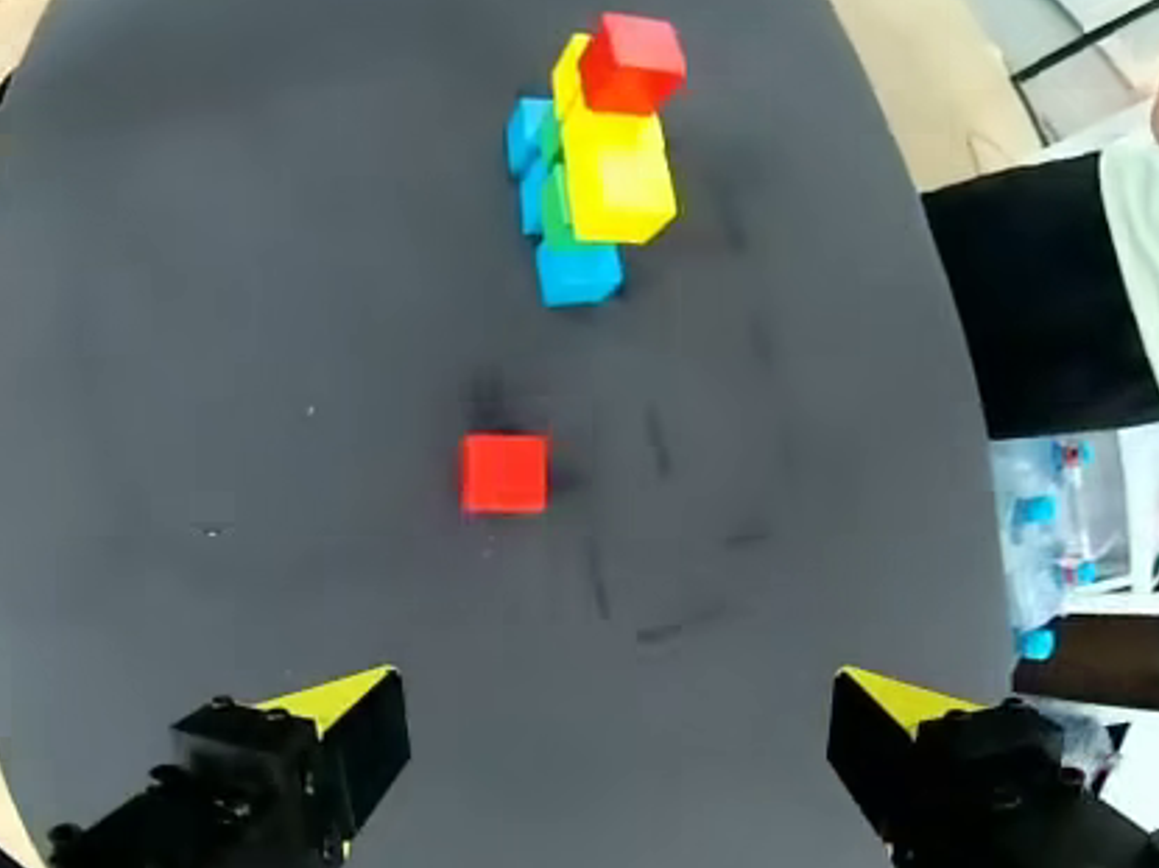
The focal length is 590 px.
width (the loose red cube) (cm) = 3.5
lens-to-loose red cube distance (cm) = 23.0
